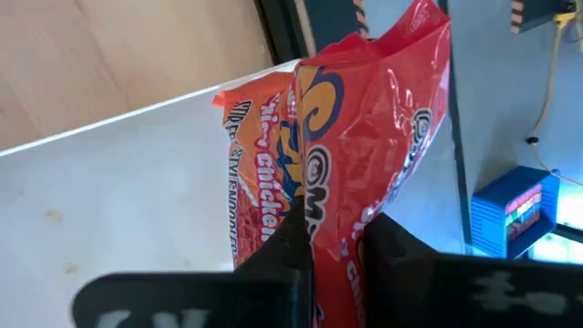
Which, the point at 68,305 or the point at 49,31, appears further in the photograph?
the point at 68,305

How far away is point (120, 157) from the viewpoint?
17.9 cm

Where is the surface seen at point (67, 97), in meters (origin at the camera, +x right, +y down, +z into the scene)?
(-0.122, -0.036, 0.162)

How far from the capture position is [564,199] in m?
2.25

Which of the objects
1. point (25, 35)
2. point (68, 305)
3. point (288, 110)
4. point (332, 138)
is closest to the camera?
point (332, 138)

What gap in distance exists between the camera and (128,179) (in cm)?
18.4

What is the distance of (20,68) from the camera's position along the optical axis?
0.495 feet

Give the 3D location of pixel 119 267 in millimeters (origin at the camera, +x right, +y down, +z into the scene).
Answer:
(-111, 67, 193)

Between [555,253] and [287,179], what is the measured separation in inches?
121.71

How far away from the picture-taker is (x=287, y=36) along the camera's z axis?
0.20 meters

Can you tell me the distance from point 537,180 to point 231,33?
222.4 centimetres

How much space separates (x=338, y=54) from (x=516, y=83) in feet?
7.12

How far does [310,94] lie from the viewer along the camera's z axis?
7.6 cm

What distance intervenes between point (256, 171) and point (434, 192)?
67.22 inches

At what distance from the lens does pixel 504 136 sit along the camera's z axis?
5.900 ft

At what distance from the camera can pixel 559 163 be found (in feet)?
7.16

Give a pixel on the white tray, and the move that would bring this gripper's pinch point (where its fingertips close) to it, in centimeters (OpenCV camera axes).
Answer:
(119,192), offset (-11.6, -0.1, 7.4)

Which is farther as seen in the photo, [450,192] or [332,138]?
[450,192]
